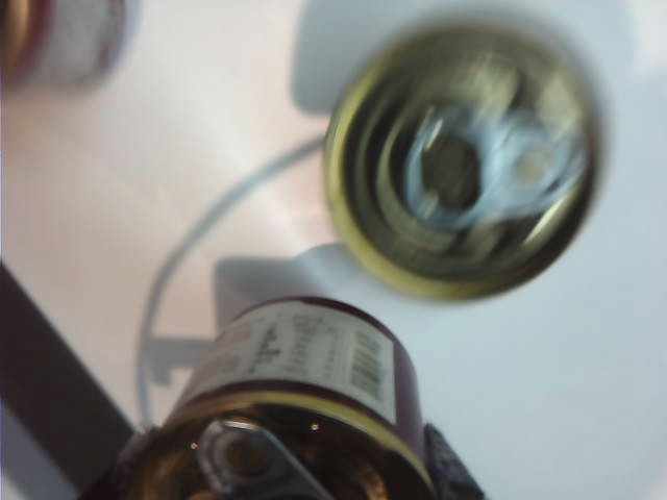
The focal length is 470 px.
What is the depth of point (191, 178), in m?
0.141
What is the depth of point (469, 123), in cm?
9.7
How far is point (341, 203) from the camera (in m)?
0.105
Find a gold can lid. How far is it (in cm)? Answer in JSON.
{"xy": [462, 153], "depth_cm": 9.8}
